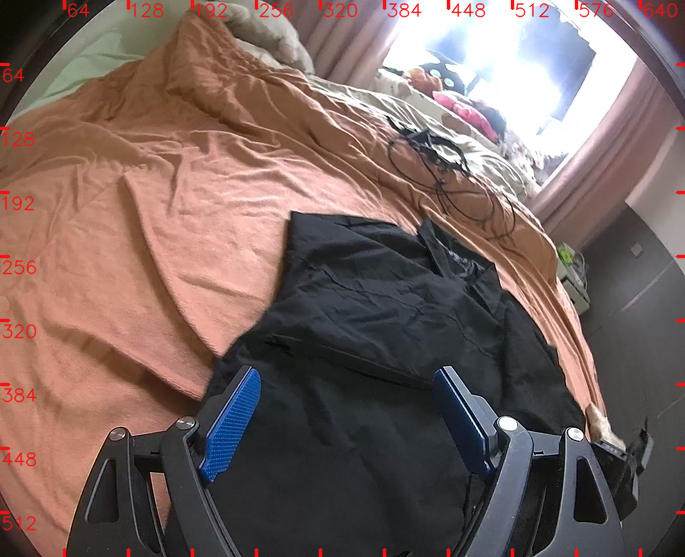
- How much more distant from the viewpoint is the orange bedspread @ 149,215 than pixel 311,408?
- Something like 4.1cm.
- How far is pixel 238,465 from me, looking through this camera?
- 12.4cm or so.
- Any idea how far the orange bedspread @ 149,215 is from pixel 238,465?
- I get 25.3cm.
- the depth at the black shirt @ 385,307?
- Around 25.3cm.
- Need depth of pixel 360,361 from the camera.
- I'd estimate 20.3cm.
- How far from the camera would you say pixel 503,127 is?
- Roughly 108.3cm from the viewpoint.
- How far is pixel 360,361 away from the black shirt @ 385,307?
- Just about 7.0cm.
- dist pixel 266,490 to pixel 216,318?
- My estimate is 13.5cm.
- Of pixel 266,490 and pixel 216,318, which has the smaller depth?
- Pixel 266,490 is closer to the camera.
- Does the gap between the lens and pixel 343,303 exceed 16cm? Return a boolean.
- true
